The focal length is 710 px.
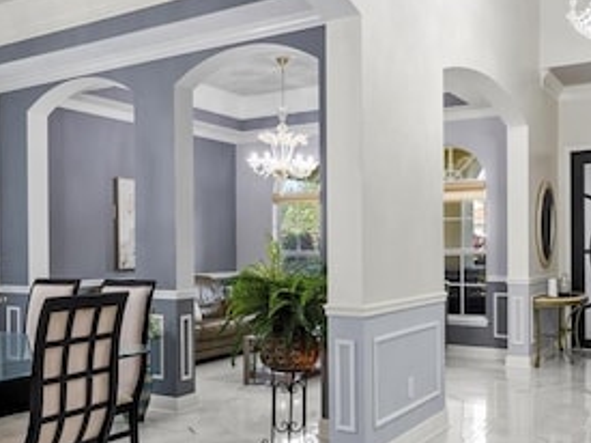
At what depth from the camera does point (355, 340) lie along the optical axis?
3.87 m

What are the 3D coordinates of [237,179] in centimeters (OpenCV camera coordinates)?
(-82, -58, 1021)

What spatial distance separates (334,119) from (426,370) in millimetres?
1769

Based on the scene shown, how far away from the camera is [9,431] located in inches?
117

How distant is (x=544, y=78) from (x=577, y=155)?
1189 millimetres

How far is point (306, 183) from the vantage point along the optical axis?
9.79m

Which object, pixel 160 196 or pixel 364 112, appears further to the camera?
pixel 160 196

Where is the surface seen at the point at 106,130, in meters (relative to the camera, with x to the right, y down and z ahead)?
(-2.11, -1.01, 8.09)

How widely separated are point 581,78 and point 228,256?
5.08 metres

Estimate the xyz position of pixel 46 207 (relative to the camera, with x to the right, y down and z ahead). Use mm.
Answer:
(-2292, -121, 6624)

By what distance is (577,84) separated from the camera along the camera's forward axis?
26.5 feet

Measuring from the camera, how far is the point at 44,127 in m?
6.65

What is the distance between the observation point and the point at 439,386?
4755 millimetres

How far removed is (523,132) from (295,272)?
372 cm

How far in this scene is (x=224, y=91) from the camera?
31.2ft

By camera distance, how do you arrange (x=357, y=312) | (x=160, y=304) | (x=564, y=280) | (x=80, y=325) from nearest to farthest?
(x=80, y=325) < (x=357, y=312) < (x=160, y=304) < (x=564, y=280)

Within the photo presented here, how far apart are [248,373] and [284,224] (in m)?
3.81

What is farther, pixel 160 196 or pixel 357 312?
pixel 160 196

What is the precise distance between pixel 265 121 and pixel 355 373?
21.0 ft

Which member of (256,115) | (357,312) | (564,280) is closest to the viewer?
(357,312)

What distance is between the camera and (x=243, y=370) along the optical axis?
262 inches

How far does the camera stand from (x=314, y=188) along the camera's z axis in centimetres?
983

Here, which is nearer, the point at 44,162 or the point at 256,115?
the point at 44,162
